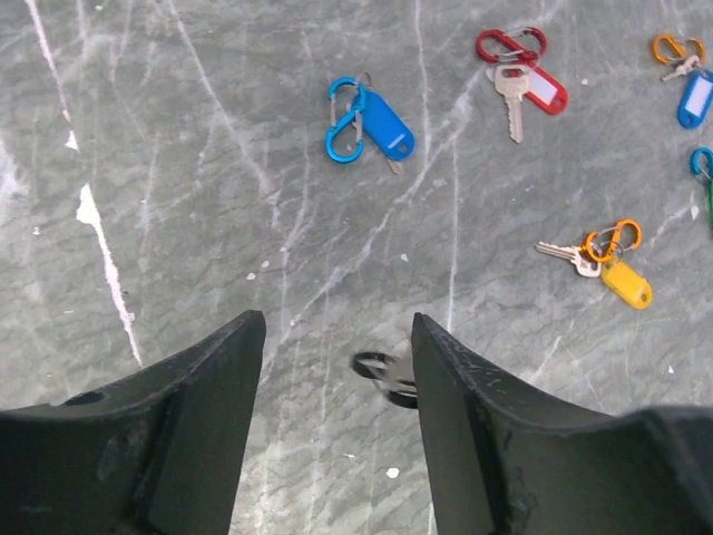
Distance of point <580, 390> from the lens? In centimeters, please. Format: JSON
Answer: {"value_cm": 29.9}
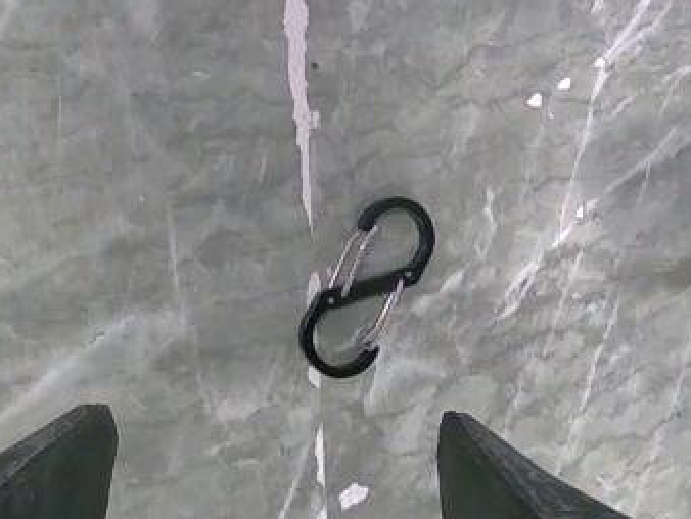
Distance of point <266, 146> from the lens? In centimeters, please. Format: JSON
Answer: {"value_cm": 20.3}
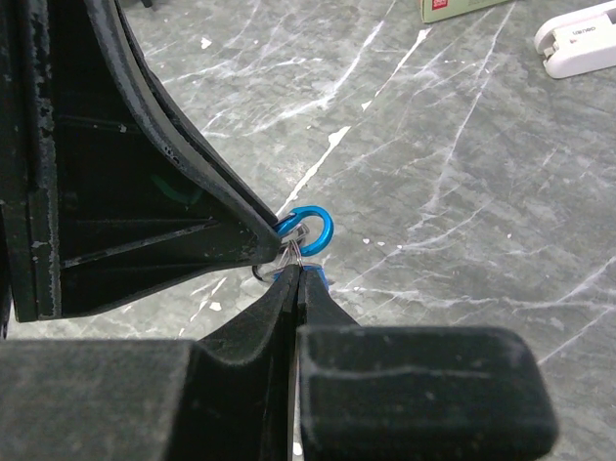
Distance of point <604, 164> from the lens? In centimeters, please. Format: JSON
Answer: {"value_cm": 26.1}
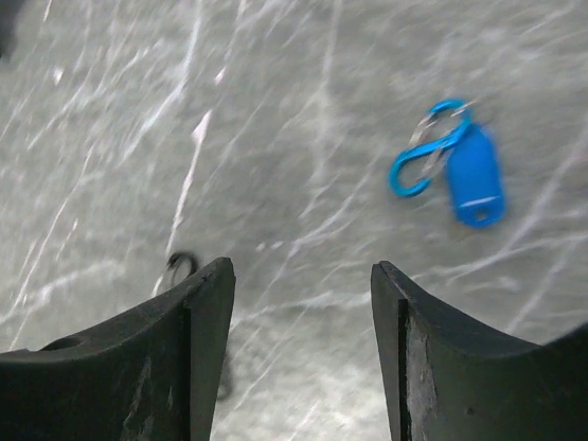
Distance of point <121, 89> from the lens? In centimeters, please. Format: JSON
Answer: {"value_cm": 32.2}
